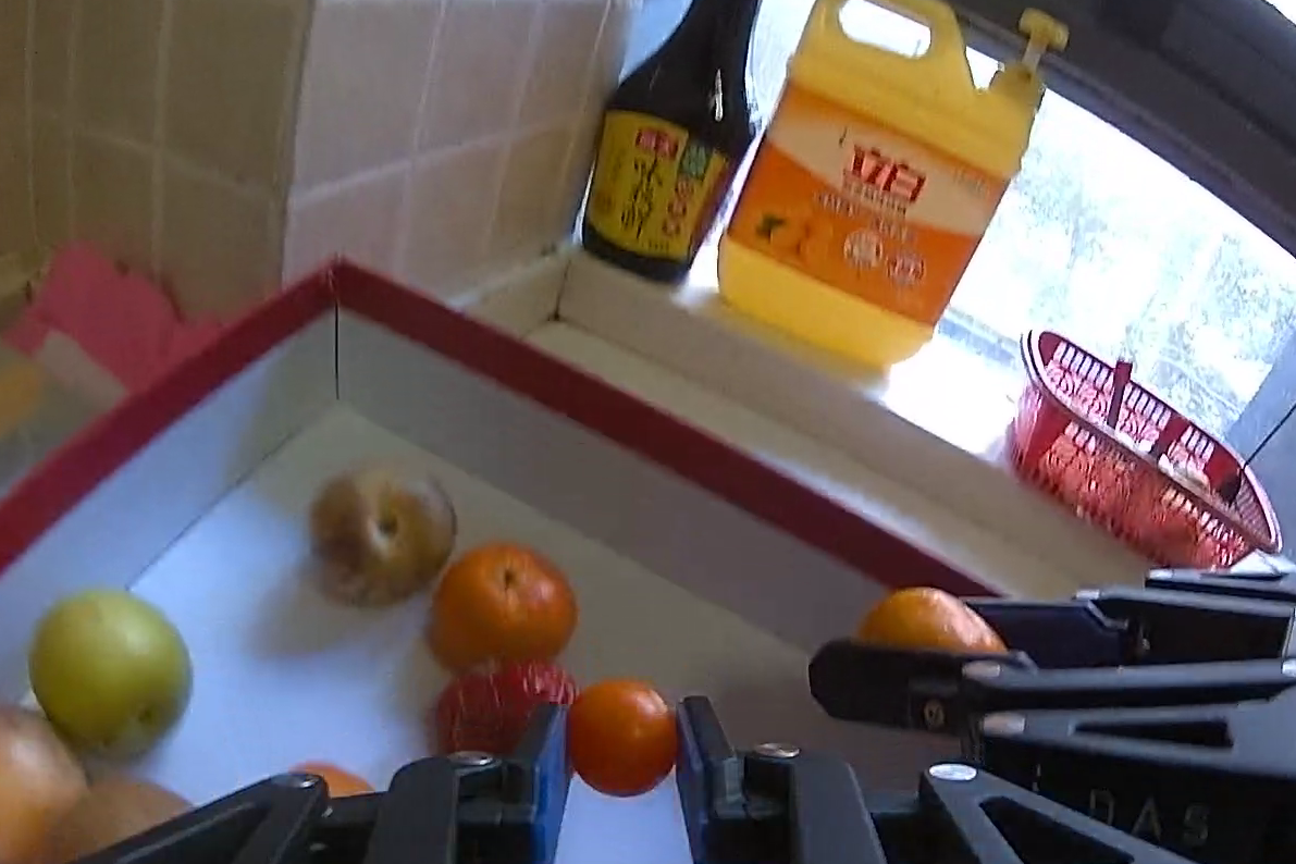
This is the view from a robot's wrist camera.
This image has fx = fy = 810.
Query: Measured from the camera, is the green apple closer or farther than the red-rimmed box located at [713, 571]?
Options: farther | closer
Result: closer
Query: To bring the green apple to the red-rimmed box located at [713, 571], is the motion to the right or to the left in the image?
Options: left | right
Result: right
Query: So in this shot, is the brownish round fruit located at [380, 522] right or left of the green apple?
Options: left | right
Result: right
